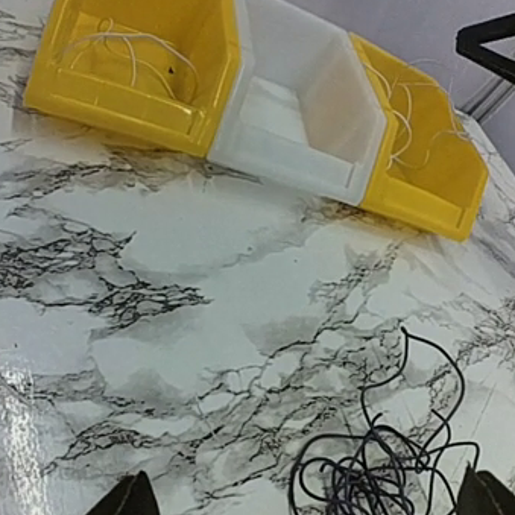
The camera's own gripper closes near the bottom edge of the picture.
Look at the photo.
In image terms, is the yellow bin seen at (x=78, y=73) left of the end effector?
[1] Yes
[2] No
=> [1] Yes
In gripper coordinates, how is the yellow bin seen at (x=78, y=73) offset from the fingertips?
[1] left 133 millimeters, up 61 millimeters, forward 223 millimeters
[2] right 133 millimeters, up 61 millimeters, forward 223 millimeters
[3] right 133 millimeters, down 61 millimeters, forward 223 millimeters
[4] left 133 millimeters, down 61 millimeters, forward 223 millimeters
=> [1] left 133 millimeters, up 61 millimeters, forward 223 millimeters
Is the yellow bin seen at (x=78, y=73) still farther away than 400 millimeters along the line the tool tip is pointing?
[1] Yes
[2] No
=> [2] No
